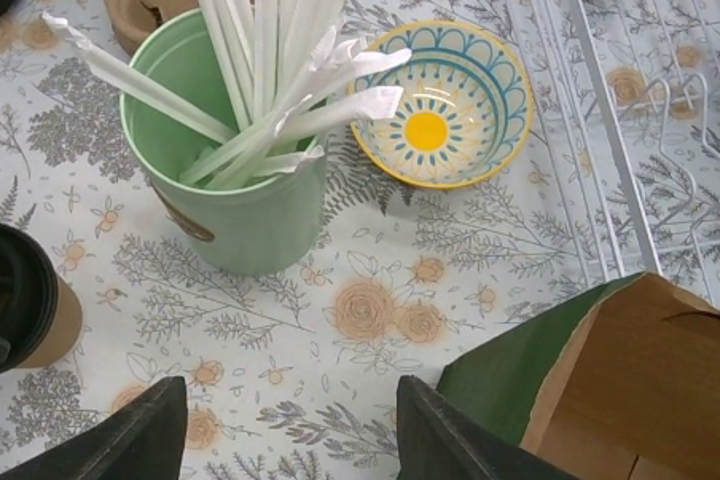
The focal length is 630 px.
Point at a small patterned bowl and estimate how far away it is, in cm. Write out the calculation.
Location: (459, 128)
Opposite edges: (442, 23), (442, 187)
Apparent span = 187 - 23 = 164 px
Actual span: about 11.1 cm
Distance from the camera = focal length * actual span / apparent span = 630 * 11.1 / 164 = 42.6 cm
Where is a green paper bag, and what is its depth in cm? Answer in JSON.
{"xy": [665, 399], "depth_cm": 30.0}
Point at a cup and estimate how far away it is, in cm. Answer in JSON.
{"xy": [250, 232], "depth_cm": 35.3}
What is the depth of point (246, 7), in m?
0.310
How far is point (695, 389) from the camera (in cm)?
26.7
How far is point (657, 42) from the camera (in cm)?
47.8
